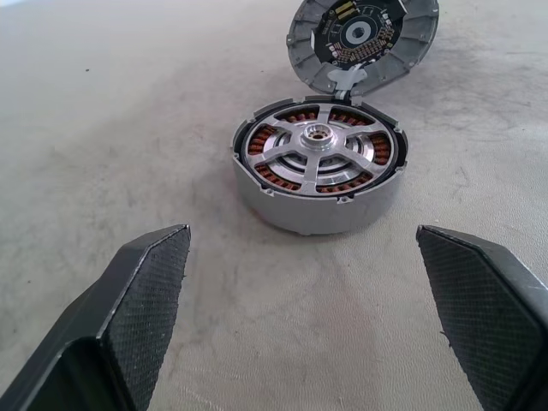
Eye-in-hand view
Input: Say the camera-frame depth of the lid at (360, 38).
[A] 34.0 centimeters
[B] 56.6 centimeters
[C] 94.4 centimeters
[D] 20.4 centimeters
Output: D
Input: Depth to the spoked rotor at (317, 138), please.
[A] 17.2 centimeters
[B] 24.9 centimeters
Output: A
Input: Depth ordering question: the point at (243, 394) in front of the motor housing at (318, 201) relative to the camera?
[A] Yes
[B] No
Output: A
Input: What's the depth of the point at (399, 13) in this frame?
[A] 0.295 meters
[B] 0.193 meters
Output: B
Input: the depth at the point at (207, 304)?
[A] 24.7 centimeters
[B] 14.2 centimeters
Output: B
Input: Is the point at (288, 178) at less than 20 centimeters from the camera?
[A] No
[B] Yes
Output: B
